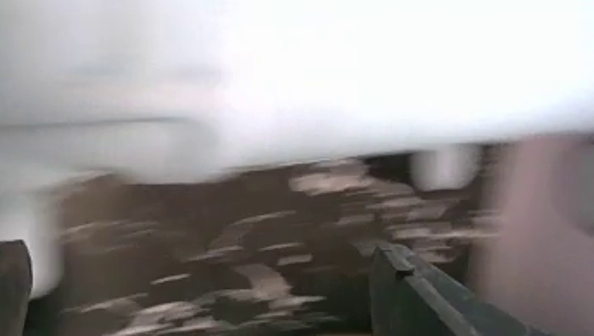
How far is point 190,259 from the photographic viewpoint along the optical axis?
47.6 centimetres

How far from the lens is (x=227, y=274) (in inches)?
19.47

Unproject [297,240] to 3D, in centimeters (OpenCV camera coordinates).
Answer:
(-0.1, 5.1, 52.4)

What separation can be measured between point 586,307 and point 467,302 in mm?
540

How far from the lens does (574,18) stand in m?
0.278

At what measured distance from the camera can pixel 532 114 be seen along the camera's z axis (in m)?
0.273

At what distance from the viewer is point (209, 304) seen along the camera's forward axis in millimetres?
490

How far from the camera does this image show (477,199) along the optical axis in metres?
0.625

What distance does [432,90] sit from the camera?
241 mm

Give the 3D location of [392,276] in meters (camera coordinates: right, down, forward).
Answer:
(0.017, 0.019, 0.136)

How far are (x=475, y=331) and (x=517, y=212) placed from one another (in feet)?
1.872

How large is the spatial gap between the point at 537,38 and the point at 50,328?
31.1 centimetres

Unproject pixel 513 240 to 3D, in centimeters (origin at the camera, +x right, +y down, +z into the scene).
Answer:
(18.1, 6.1, 64.9)

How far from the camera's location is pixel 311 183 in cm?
52.4

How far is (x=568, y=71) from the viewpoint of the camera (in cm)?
28.1
